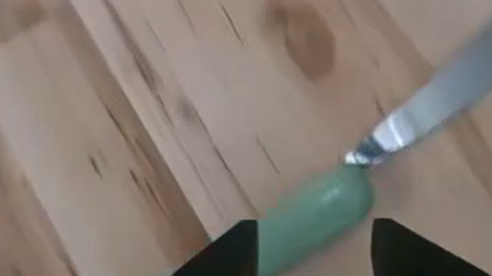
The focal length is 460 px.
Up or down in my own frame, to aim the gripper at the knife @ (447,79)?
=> up
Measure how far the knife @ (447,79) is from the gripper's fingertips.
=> 0.084 m
